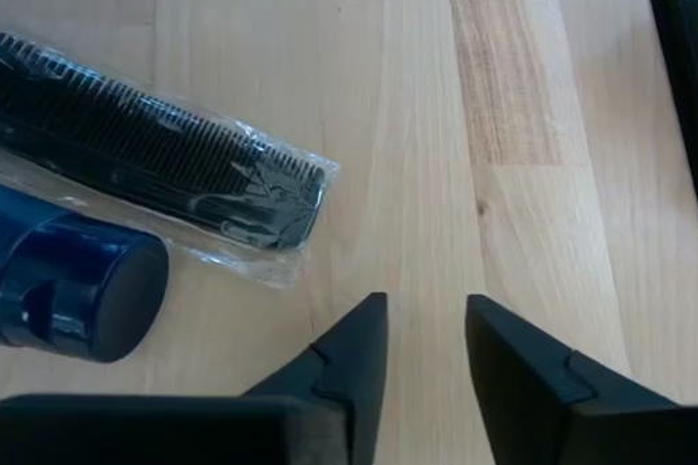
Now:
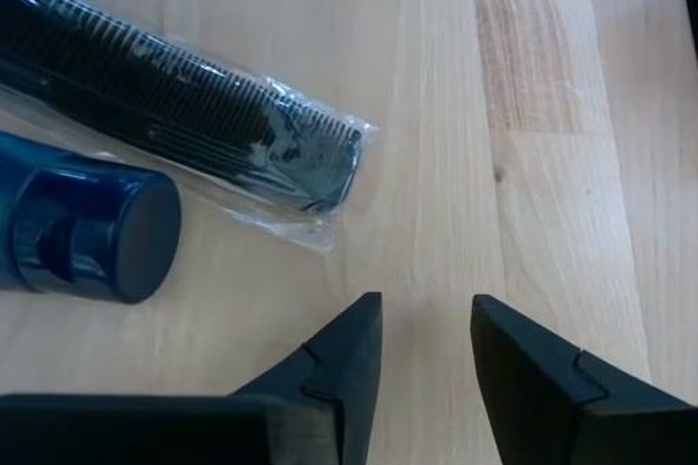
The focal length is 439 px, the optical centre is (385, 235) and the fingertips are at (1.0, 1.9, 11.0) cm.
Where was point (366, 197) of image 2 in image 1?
[348, 233]
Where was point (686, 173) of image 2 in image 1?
[664, 200]
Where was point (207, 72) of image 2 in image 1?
[177, 118]
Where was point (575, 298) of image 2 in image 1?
[558, 322]
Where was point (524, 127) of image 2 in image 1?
[505, 160]
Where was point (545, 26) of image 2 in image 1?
[524, 63]
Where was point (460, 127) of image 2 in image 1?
[442, 163]
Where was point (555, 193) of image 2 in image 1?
[537, 224]
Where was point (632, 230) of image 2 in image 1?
[612, 256]
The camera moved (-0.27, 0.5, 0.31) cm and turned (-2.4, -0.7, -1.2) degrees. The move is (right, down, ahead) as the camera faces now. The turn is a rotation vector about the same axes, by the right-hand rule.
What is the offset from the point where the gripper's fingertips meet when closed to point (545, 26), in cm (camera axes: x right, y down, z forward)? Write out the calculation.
In image 1: (524, 63)
Lens distortion: small
Corrected for the turn = (524, 63) rotated by (2.4, 0.7, 1.2) degrees = (536, 44)
Disparity in y = 44 − 26 = 18 px
Pixels from centre = 44 − 235 = -191 px
Depth = (focal length × move down − pixels from centre × move ahead) ÷ disparity = (439 × 0.5 − (-191) × 0.31) ÷ 18 = (219.5 − (-59.21)) ÷ 18 = 278.71 ÷ 18 = 15.5 cm
Right of the camera = (x − centre x) × depth ÷ focal length = (545 − 385) × 15.5 ÷ 439 = 5.6 cm
Down from the camera = (y − centre y) × depth ÷ focal length = (26 − 235) × 15.5 ÷ 439 = -7.4 cm
Offset = (right, down, depth) − fingertips = (5.6, -7.4, 15.5) − (1.0, 1.9, 11.0) = (4.6, -9.3, 4.5) cm
Would closing now pinch that exact spot? no
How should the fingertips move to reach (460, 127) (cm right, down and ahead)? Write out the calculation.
In image 1: (442, 163)
Lens distortion: small
Corrected for the turn = (442, 163) rotated by (2.4, 0.7, 1.2) degrees = (450, 145)
Disparity in y = 145 − 127 = 18 px
Pixels from centre = 145 − 235 = -90 px
Depth = (focal length × move down − pixels from centre × move ahead) ÷ disparity = (439 × 0.5 − (-90) × 0.31) ÷ 18 = (219.5 − (-27.9)) ÷ 18 = 247.4 ÷ 18 = 13.7 cm
Right of the camera = (x − centre x) × depth ÷ focal length = (460 − 385) × 13.7 ÷ 439 = 2.3 cm
Down from the camera = (y − centre y) × depth ÷ focal length = (127 − 235) × 13.7 ÷ 439 = -3.4 cm
Offset = (right, down, depth) − fingertips = (2.3, -3.4, 13.7) − (1.0, 1.9, 11.0) = (1.3, -5.3, 2.7) cm
Would closing now pinch that exact spot? no
